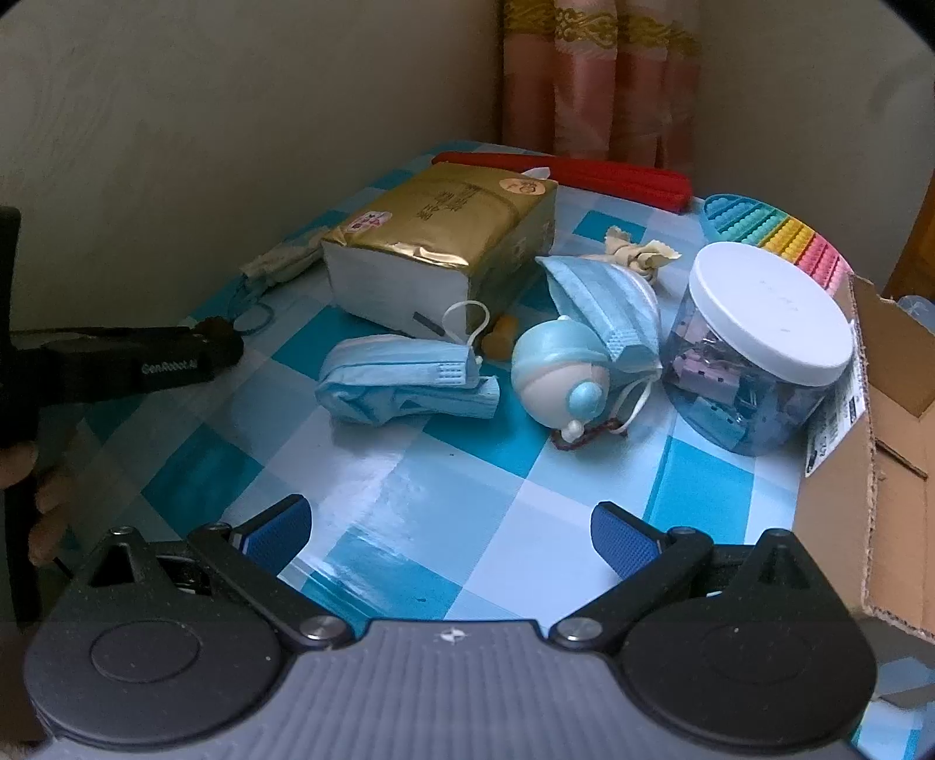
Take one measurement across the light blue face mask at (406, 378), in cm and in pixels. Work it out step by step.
True size ≈ 7.4 cm
Edge pixels: (315, 392), (479, 368)
Apparent size = √((479 - 315)² + (392 - 368)²) = 166 px
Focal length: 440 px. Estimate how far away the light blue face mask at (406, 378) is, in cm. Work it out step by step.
Distance = focal length · true size / apparent size = 440 · 7.4 / 166 = 19.6 cm
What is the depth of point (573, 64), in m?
0.388
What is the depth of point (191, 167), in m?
0.228
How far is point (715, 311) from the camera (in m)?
0.162
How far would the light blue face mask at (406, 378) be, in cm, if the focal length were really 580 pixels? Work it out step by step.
Distance = focal length · true size / apparent size = 580 · 7.4 / 166 = 25.9 cm
